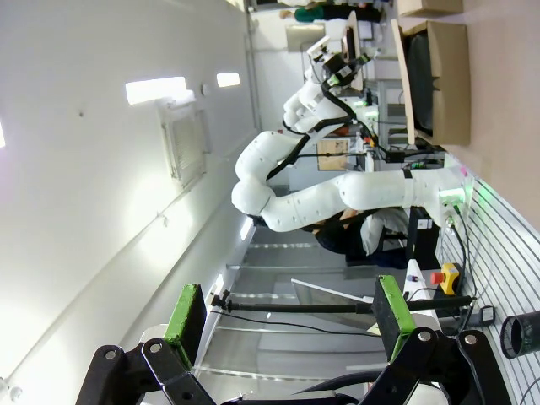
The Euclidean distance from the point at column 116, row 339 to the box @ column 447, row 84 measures 2.40 meters.
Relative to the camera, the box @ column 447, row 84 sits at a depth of 0.47 meters.
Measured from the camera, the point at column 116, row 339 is 1.95 meters away.
